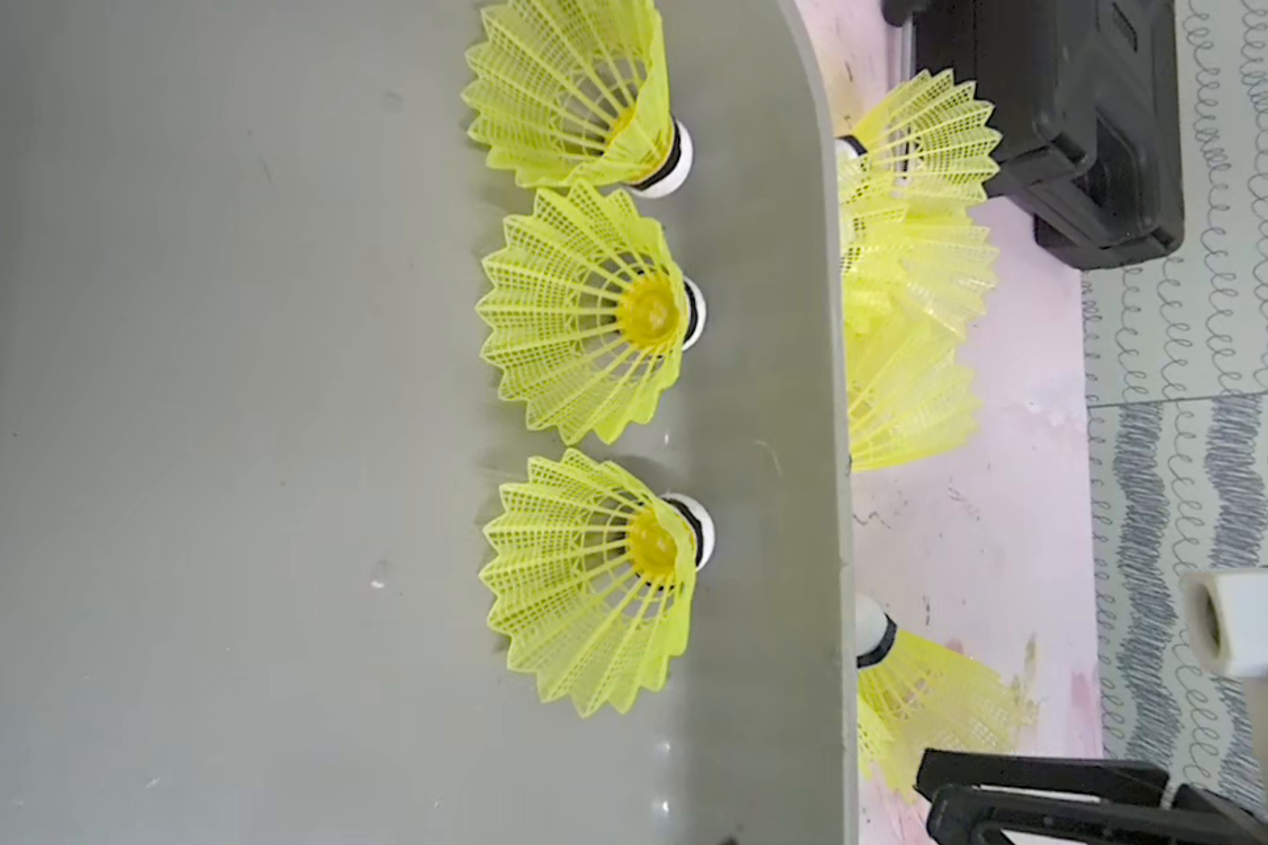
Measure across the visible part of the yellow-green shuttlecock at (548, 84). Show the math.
True size ≈ 5.8 cm
Endpoints: (467, 104), (663, 56)
Apparent size = √((663 − 467)² + (104 − 56)²) = 202 px
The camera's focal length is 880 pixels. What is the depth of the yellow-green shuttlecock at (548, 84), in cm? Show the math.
Distance from the camera = focal length × true size ÷ apparent size = 880 × 5.8 ÷ 202 = 25.3 cm
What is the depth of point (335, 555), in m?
0.220
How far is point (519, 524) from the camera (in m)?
0.254
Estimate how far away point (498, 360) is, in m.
0.256
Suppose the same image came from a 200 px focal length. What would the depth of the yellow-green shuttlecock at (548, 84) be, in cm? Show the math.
Distance from the camera = focal length × true size ÷ apparent size = 200 × 5.8 ÷ 202 = 5.7 cm
